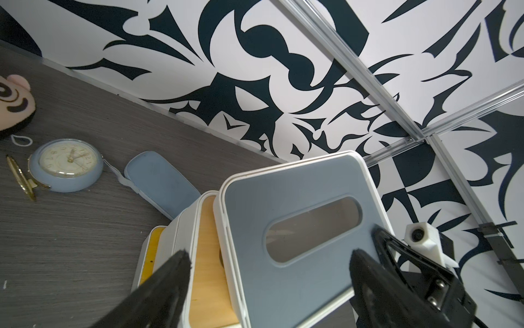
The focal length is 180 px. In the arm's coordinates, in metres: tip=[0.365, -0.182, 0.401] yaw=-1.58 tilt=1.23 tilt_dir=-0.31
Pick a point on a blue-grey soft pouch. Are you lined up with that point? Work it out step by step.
Blue-grey soft pouch: at (155, 180)
Going straight down, the gripper lands at: (189, 281)
Gap right in the picture ≈ -0.039 m
Gap up in the picture ≈ 0.187 m
Picture right, in the arm's axes = (cos(yaw), sin(yaw)) = (cos(-1.58), sin(-1.58)) = (-0.009, -1.000)
Picture up, in the arm's axes = (-sin(yaw), cos(yaw)) = (1.000, -0.009)
Move = gap right * picture right + gap up * picture up = -0.039 * (-0.009, -1.000) + 0.187 * (1.000, -0.009) = (0.187, 0.037) m
New position = tip + move = (0.365, -0.182) + (0.187, 0.037) = (0.552, -0.145) m
Distance to move = sqrt(0.187^2 + 0.037^2) = 0.191 m
Lined up (within 0.02 m)? 0.191 >= 0.02, so no
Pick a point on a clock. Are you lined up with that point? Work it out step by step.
Clock: at (66, 163)
Going straight down, the gripper lands at: (189, 281)
Gap right in the picture ≈ -0.172 m
Gap up in the picture ≈ 0.163 m
Picture right, in the arm's axes = (cos(yaw), sin(yaw)) = (cos(-1.58), sin(-1.58)) = (-0.009, -1.000)
Picture up, in the arm's axes = (-sin(yaw), cos(yaw)) = (1.000, -0.009)
Move = gap right * picture right + gap up * picture up = -0.172 * (-0.009, -1.000) + 0.163 * (1.000, -0.009) = (0.165, 0.171) m
New position = tip + move = (0.365, -0.182) + (0.165, 0.171) = (0.530, -0.011) m
Distance to move = sqrt(0.165^2 + 0.171^2) = 0.238 m
Lined up (within 0.02 m)? 0.238 >= 0.02, so no
